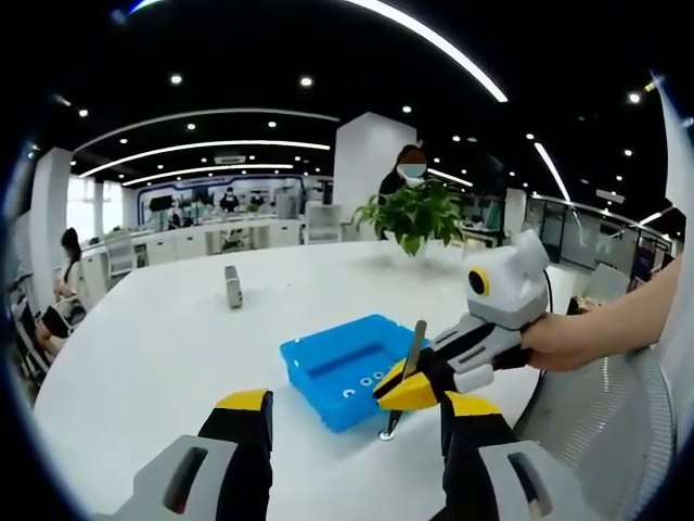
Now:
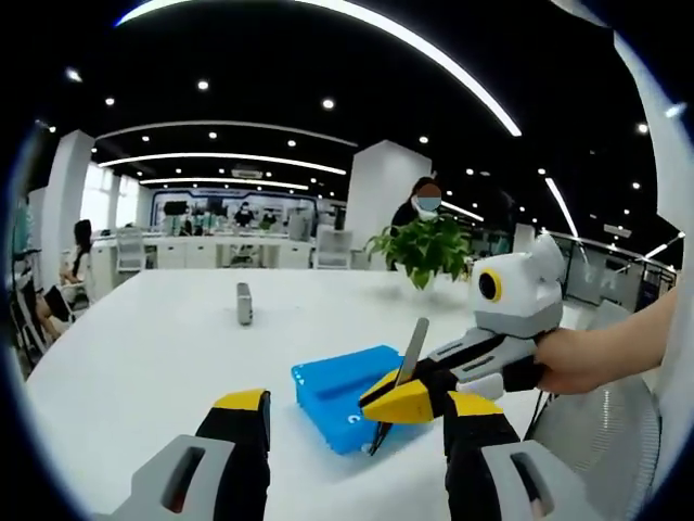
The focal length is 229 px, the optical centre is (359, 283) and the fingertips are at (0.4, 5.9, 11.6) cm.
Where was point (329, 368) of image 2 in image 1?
[320, 342]
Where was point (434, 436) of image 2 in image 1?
[431, 411]
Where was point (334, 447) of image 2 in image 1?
[330, 426]
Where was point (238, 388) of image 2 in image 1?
[238, 384]
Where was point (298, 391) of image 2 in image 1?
[290, 371]
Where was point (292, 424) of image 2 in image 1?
[286, 404]
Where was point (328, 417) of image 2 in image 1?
[322, 394]
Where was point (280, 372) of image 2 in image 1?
[273, 351]
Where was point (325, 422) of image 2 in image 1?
[320, 400]
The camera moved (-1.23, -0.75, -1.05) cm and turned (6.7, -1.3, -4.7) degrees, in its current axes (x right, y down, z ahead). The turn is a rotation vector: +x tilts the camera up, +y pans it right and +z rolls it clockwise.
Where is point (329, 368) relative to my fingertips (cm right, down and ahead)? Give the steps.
Match in image 1: (320, 342)
Lens distortion: small
Corrected for the turn = (320, 342) rotated by (-6.7, 1.3, 4.7) degrees = (318, 368)
Disparity in x = 318 - 329 = -11 px
Pixels from centre = 318 - 359 = -41 px
Depth = (focal length × move right - pixels from centre × move ahead) / disparity = (229 × (-1.23) - (-41) × (-1.05)) / (-11) = (-281.67 - 43.05) / (-11) = -324.72 / (-11) = 29.5 cm
Right of the camera ≈ -4.2 cm
Down from the camera ≈ 11.6 cm
Offset = (right, down, depth) - fingertips = (-4.2, 11.6, 29.5) - (0.4, 5.9, 11.6) = (-4.6, 5.7, 17.9) cm
If I closed now, would that point be between the fingertips? no
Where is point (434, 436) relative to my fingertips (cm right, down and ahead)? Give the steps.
Match in image 1: (431, 411)
Lens distortion: too large to triangulate
Depth ≈ 22.6 cm
Right of the camera ≈ 9.2 cm
Down from the camera ≈ 19.0 cm
Offset = (right, down, depth) - fingertips = (9.2, 19.0, 22.6) - (0.4, 5.9, 11.6) = (8.8, 13.1, 11.0) cm
If I closed now, would that point be between the fingertips? no
